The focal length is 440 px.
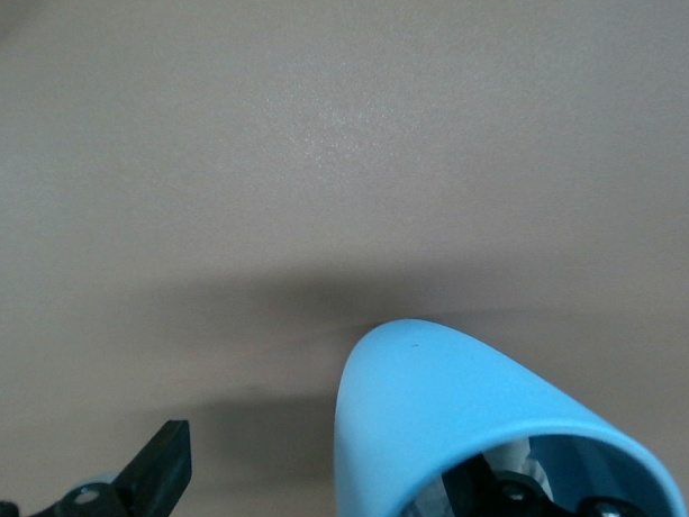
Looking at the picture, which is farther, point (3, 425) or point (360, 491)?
point (3, 425)

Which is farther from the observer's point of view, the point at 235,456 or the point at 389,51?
the point at 235,456

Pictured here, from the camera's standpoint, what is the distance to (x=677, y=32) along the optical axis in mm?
176

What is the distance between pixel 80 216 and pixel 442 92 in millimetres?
164

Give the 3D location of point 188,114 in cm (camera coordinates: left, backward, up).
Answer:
(6.6, -18.4, 6.1)

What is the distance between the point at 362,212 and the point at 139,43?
0.381 ft

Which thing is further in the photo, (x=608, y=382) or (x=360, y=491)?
(x=608, y=382)

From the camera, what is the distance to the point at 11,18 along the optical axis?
0.592ft

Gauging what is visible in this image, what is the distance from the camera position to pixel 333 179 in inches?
7.30

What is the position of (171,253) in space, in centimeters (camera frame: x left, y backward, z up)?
(7.6, -19.0, 0.2)

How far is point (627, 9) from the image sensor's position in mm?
176

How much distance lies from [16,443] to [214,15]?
0.21m

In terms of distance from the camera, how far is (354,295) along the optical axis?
0.627 ft

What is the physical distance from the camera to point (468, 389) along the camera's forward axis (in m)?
0.14

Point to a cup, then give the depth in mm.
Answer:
(454,408), 126 mm

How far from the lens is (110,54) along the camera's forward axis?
7.14 inches

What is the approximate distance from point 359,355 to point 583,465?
0.10 meters

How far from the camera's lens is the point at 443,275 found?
18.9cm
